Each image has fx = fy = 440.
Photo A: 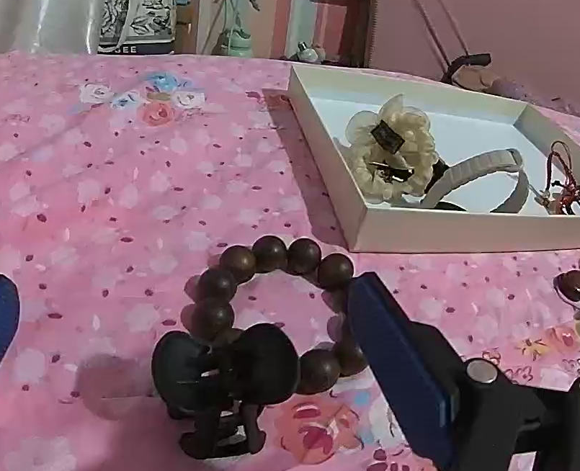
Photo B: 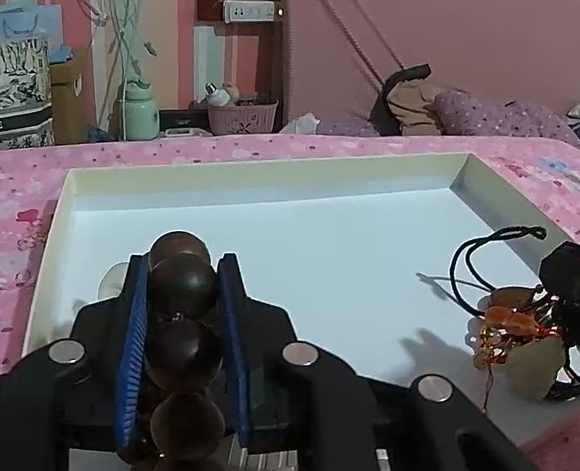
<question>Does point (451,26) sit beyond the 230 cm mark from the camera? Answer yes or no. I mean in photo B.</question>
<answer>No.</answer>
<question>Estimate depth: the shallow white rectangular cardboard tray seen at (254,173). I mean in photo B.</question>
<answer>31.4 cm.</answer>
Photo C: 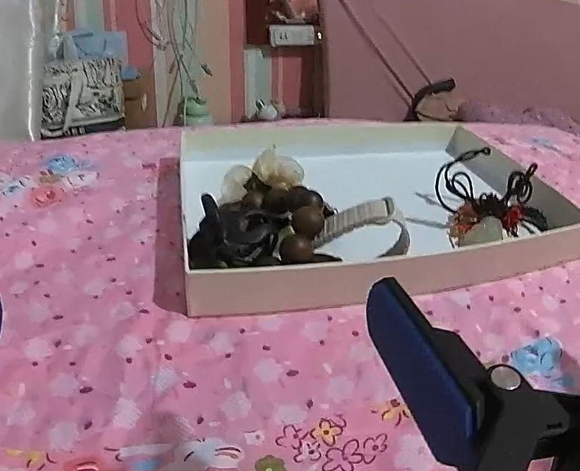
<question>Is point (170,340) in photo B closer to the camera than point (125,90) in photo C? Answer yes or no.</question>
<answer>Yes.</answer>
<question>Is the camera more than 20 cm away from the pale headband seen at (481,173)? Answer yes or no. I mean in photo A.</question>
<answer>Yes.</answer>
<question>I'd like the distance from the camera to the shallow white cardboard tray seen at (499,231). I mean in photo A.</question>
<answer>28.4 cm.</answer>
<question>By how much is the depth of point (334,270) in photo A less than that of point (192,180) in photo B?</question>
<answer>6.3 cm.</answer>
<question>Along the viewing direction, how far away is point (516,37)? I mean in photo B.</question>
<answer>139.5 cm.</answer>
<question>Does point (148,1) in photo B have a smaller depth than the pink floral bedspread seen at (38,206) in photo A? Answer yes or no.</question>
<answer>No.</answer>
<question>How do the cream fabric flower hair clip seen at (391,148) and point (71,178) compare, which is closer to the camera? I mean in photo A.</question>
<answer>Point (71,178).</answer>
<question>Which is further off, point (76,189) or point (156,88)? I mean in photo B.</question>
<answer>Point (156,88).</answer>
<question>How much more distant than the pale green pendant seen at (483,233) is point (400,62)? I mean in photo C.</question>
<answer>101.6 cm.</answer>
